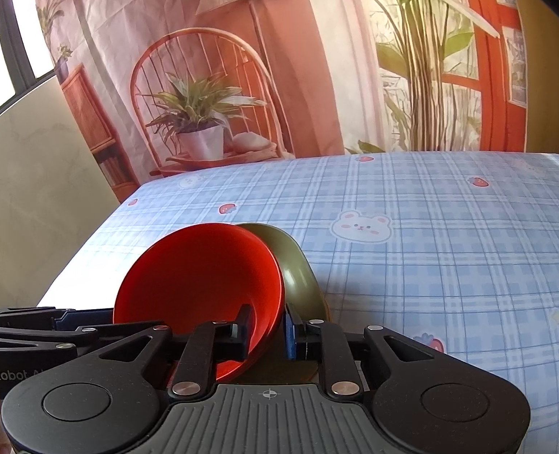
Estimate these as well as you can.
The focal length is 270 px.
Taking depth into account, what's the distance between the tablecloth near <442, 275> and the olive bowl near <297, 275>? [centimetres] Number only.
13.4
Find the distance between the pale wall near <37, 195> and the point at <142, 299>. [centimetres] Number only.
110.8
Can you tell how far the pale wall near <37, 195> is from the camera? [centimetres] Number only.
77.9
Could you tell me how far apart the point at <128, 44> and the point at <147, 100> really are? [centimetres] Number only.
17.4
